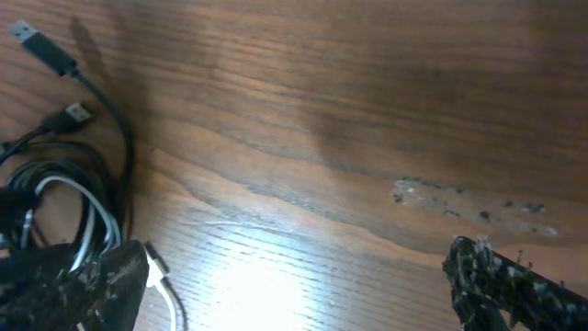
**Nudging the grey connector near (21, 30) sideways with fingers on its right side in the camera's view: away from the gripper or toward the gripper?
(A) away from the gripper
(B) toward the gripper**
(A) away from the gripper

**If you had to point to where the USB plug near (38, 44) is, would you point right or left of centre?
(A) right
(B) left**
(B) left

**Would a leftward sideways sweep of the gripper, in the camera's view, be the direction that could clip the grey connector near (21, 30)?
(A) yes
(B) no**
(A) yes

